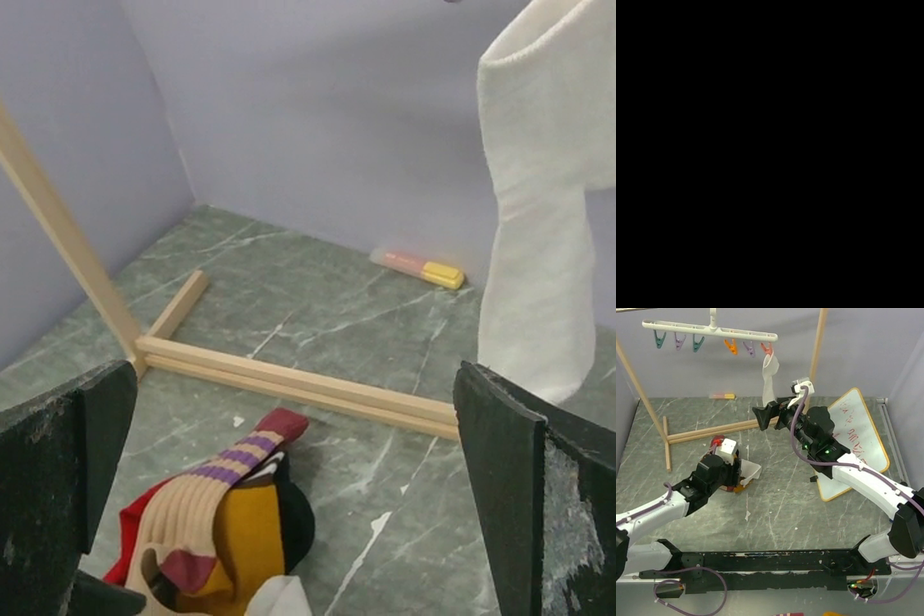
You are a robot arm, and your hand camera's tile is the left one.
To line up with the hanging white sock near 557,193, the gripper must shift right.
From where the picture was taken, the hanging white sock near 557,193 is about 24.3 centimeters away.
